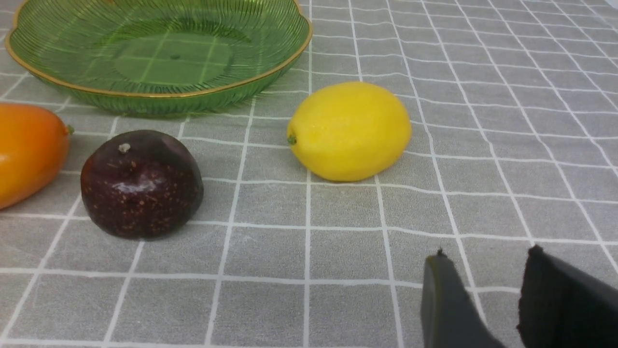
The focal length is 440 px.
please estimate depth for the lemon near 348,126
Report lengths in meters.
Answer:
0.272 meters
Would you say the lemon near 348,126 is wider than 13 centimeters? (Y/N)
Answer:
N
